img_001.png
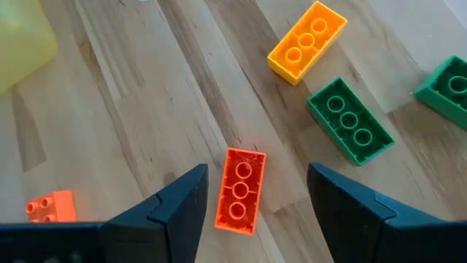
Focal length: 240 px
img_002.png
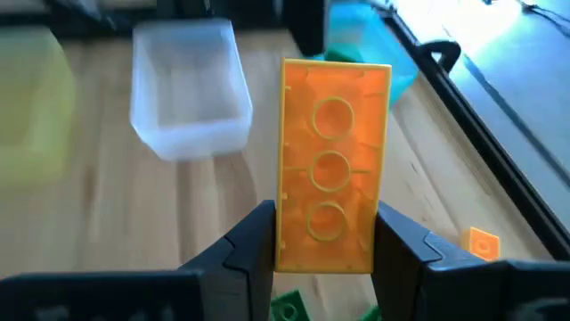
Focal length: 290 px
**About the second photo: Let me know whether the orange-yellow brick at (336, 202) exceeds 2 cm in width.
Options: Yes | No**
Yes

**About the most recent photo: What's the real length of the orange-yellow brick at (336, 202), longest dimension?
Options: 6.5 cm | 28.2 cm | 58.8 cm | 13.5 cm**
6.5 cm

